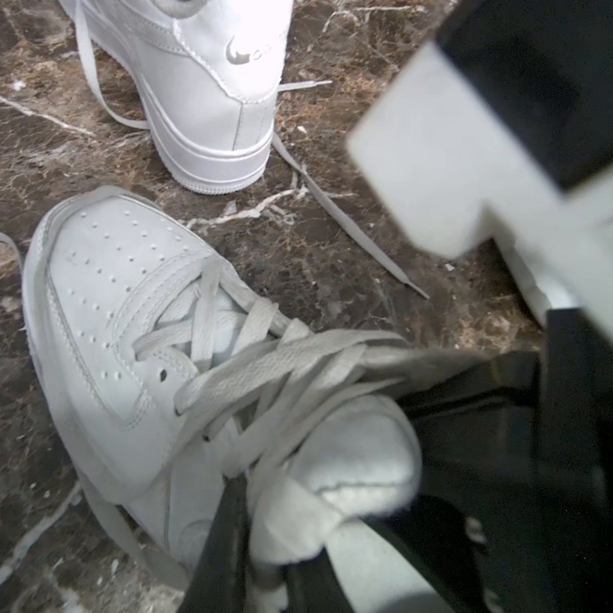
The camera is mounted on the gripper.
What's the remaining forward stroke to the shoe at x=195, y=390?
2.5 centimetres
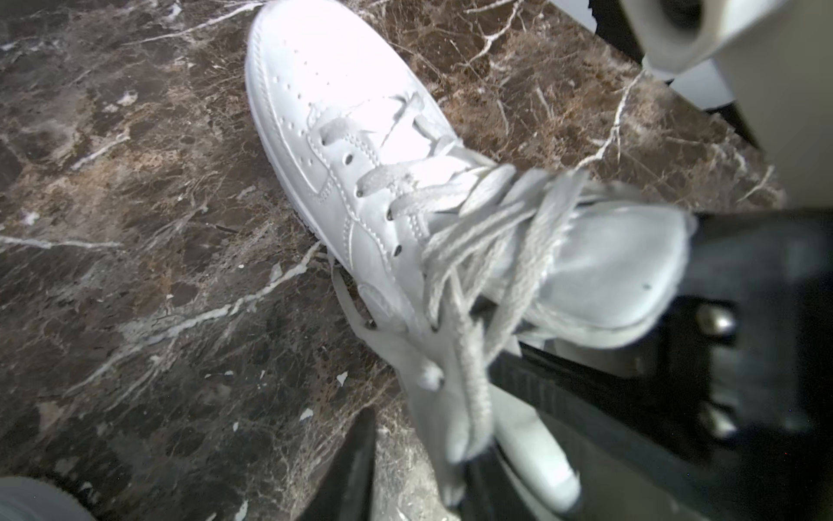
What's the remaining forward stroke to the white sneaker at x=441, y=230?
2.4 centimetres
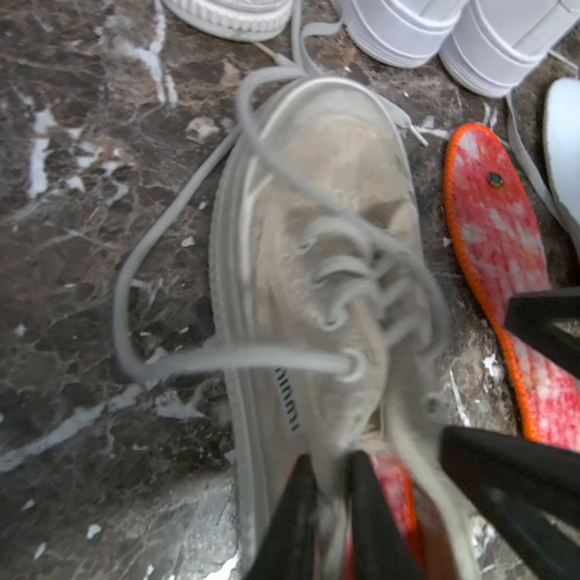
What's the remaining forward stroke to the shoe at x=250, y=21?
15.3 centimetres
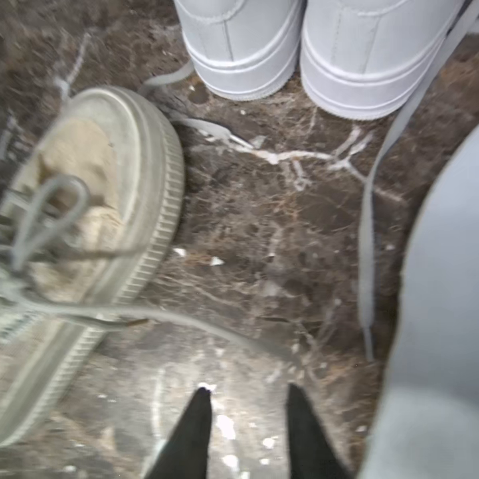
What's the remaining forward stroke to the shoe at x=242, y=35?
11.2 centimetres
